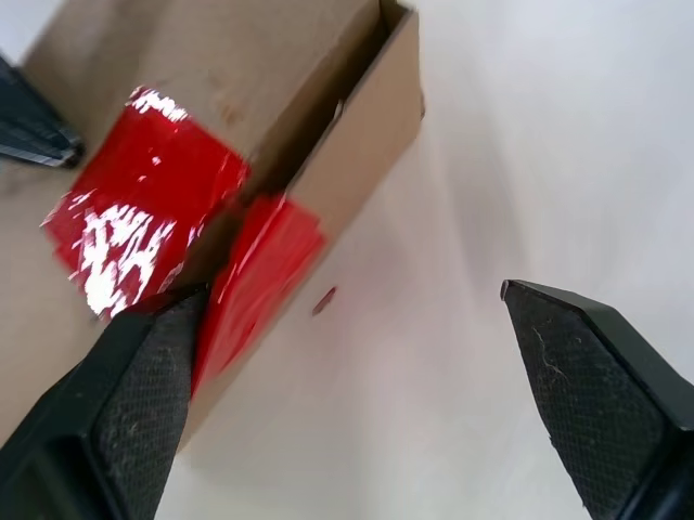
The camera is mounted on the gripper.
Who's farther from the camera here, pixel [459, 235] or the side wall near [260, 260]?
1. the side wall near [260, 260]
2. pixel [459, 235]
2
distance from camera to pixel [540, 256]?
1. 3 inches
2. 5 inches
2
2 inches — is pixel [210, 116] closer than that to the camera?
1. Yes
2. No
2
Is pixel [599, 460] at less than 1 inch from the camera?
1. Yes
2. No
2
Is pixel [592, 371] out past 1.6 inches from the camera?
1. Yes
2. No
1
